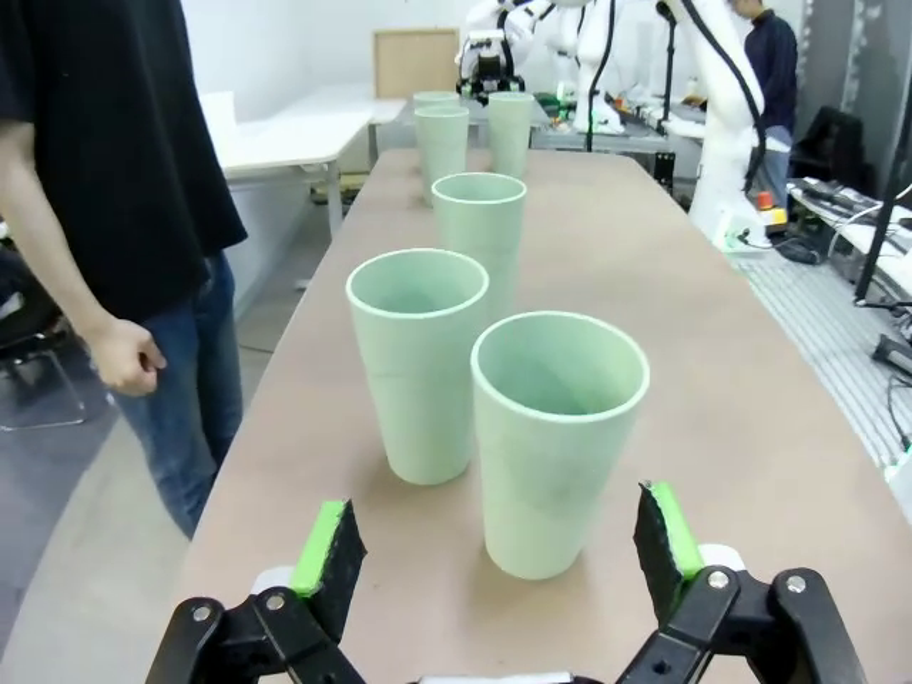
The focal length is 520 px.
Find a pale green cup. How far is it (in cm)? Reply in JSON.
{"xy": [562, 378], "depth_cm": 30.0}
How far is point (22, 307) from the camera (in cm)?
161.9
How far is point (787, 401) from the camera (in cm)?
45.5
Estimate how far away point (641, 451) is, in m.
0.413
